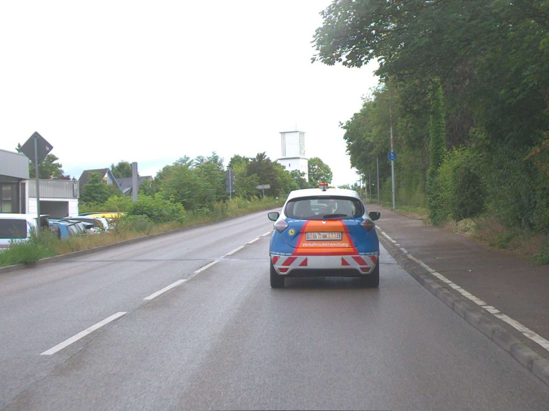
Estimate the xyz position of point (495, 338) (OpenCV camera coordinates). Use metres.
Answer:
(2.26, 1.35, 11.99)

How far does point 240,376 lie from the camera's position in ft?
31.8

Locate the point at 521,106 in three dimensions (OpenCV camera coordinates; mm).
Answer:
(5160, -2064, 24515)

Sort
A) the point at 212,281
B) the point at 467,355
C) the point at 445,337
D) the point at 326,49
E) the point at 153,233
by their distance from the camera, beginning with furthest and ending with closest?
the point at 153,233 > the point at 326,49 > the point at 212,281 > the point at 445,337 > the point at 467,355

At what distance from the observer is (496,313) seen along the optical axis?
13.4 meters

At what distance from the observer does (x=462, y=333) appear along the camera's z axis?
1239cm

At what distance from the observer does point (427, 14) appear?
24279mm

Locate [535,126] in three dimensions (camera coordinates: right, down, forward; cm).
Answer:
(589, -176, 2650)

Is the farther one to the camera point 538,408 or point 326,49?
point 326,49

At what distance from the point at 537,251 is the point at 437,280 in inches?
199

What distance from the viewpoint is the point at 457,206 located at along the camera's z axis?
3890 centimetres

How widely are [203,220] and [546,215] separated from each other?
103ft

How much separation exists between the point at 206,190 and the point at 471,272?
41.1 meters

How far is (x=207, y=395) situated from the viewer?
881 centimetres

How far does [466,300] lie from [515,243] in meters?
11.0

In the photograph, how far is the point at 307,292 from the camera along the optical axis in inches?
689

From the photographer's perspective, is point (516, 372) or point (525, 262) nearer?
point (516, 372)

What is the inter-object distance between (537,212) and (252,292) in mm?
8690

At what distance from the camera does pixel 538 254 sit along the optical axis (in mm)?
22865

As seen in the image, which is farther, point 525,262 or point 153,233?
point 153,233

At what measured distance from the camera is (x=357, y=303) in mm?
15925

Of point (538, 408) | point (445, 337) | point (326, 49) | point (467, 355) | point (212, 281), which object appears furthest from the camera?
point (326, 49)

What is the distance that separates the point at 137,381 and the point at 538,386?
10.4 feet
